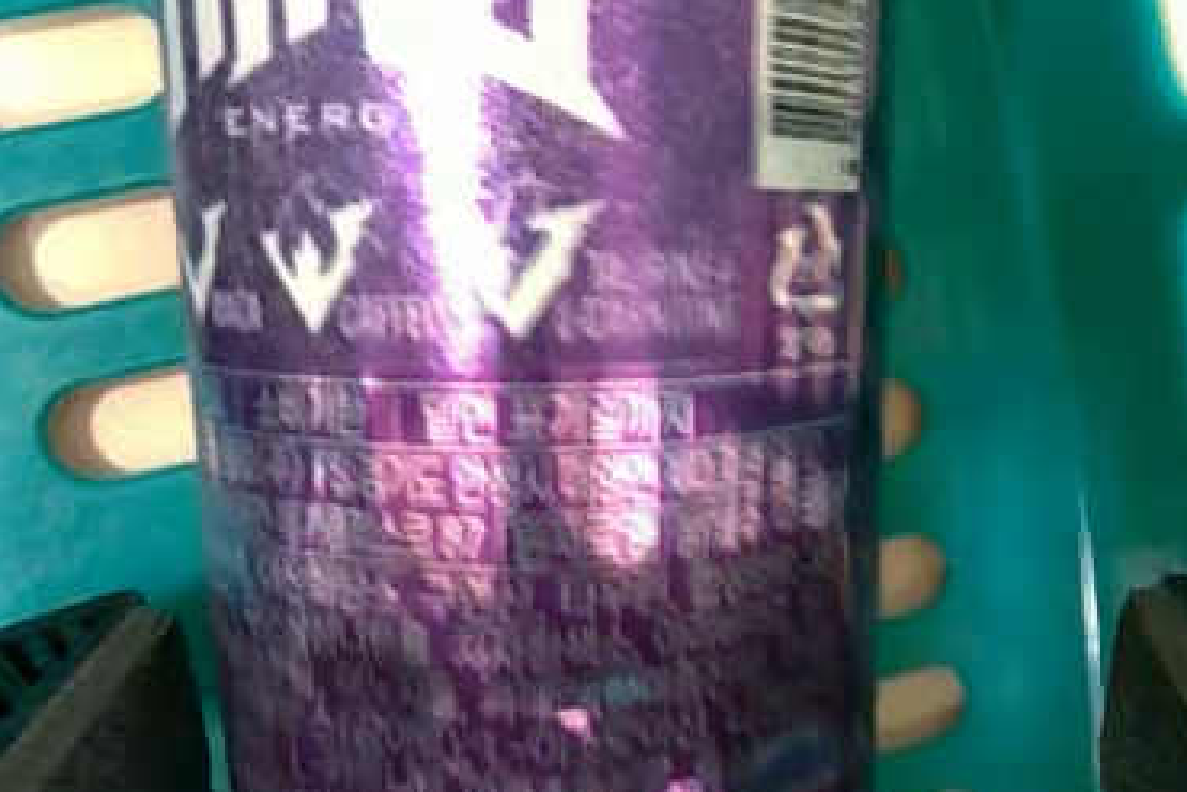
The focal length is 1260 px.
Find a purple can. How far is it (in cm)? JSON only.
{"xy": [524, 27], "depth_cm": 7.5}
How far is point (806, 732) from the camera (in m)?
0.092
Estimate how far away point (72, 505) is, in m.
0.129
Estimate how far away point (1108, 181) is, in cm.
13.5
